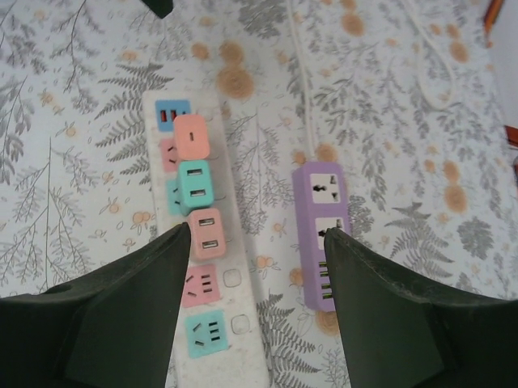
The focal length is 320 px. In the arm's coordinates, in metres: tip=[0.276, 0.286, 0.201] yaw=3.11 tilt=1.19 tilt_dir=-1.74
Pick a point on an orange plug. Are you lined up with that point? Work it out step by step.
Orange plug: at (193, 137)
Spot straight below the gripper: (213, 256)
Gap right in the picture ~ -0.022 m
Gap up in the picture ~ 0.101 m
Picture right, in the arm's axes = (cos(yaw), sin(yaw)) = (cos(3.11), sin(3.11)) = (-1.000, 0.032)
Picture up, in the arm's axes = (-sin(yaw), cos(yaw)) = (-0.032, -1.000)
Move = gap right * picture right + gap up * picture up = -0.022 * (-1.000, 0.032) + 0.101 * (-0.032, -1.000) = (0.019, -0.102) m
Target = tip + move = (0.276, 0.286) + (0.019, -0.102) = (0.295, 0.184) m
Length of the move = sqrt(0.019**2 + (-0.102)**2) = 0.104 m
Lined up (within 0.02 m)? 0.104 >= 0.02, so no
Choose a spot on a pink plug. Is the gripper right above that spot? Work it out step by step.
Pink plug: at (204, 233)
Spot straight below the gripper: (213, 256)
Gap right in the picture ~ -0.009 m
Gap up in the picture ~ 0.019 m
Picture right, in the arm's axes = (cos(yaw), sin(yaw)) = (cos(3.11), sin(3.11)) = (-1.000, 0.032)
Picture up, in the arm's axes = (-sin(yaw), cos(yaw)) = (-0.032, -1.000)
Move = gap right * picture right + gap up * picture up = -0.009 * (-1.000, 0.032) + 0.019 * (-0.032, -1.000) = (0.008, -0.019) m
Target = tip + move = (0.276, 0.286) + (0.008, -0.019) = (0.284, 0.267) m
Length of the move = sqrt(0.008**2 + (-0.019)**2) = 0.021 m
Lined up (within 0.02 m)? 0.021 >= 0.02, so no
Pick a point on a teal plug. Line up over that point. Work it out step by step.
Teal plug: at (197, 183)
Spot straight below the gripper: (213, 256)
Gap right in the picture ~ -0.017 m
Gap up in the picture ~ 0.059 m
Picture right, in the arm's axes = (cos(yaw), sin(yaw)) = (cos(3.11), sin(3.11)) = (-1.000, 0.032)
Picture up, in the arm's axes = (-sin(yaw), cos(yaw)) = (-0.032, -1.000)
Move = gap right * picture right + gap up * picture up = -0.017 * (-1.000, 0.032) + 0.059 * (-0.032, -1.000) = (0.015, -0.060) m
Target = tip + move = (0.276, 0.286) + (0.015, -0.060) = (0.291, 0.226) m
Length of the move = sqrt(0.015**2 + (-0.060)**2) = 0.062 m
Already lined up (within 0.02 m)? 0.062 >= 0.02, so no
